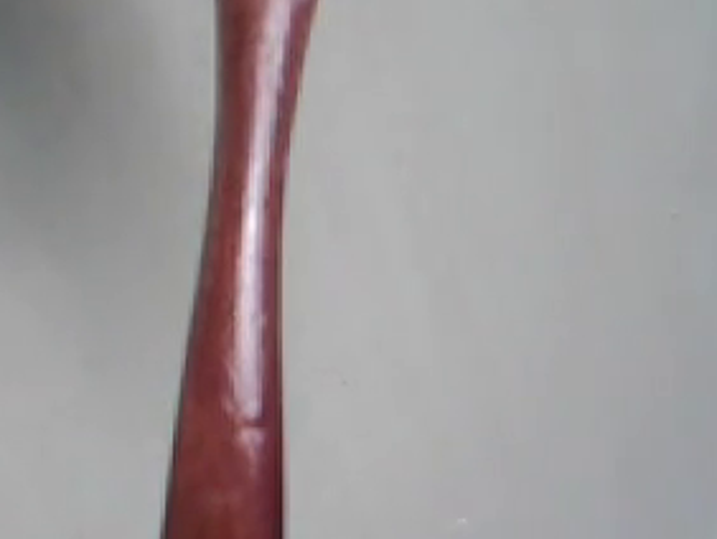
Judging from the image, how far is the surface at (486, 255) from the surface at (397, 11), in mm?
95 mm.
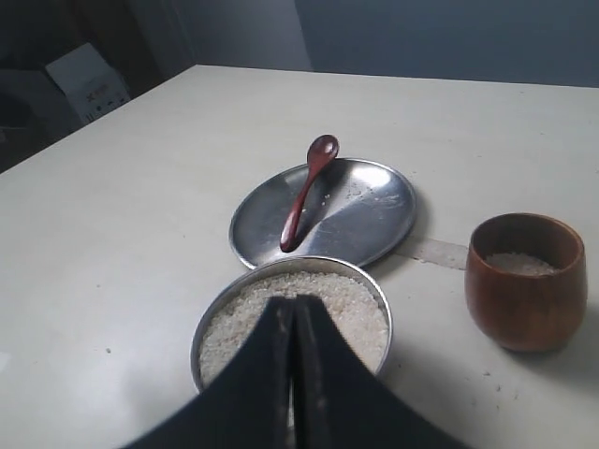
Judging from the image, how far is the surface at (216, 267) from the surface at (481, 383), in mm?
275 mm.
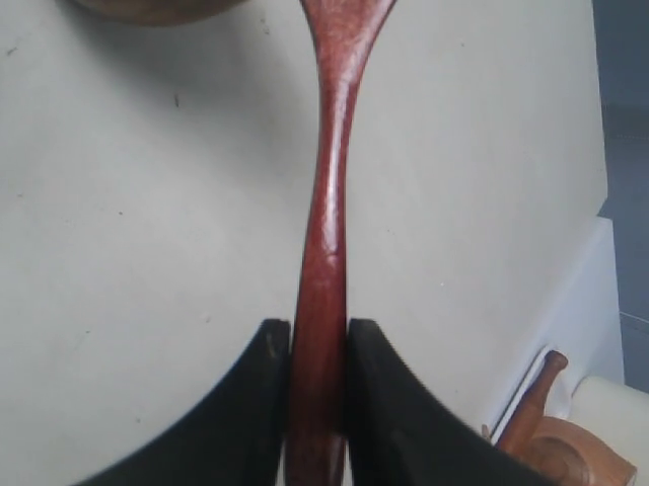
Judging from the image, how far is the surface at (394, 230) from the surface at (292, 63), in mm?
145 mm.
